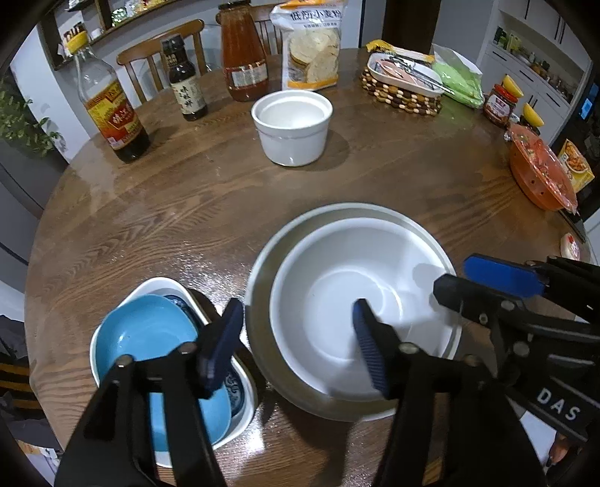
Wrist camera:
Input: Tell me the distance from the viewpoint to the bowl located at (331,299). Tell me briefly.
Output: The bowl located at (331,299) sits about 17.4 cm away.
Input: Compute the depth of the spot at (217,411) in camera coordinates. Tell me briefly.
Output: Around 12.5 cm.
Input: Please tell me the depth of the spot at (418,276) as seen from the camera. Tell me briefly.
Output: Depth: 15.1 cm.
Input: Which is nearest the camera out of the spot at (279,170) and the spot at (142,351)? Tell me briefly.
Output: The spot at (142,351) is nearer.
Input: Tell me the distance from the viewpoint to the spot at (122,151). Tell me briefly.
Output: Somewhere near 24.8 cm.
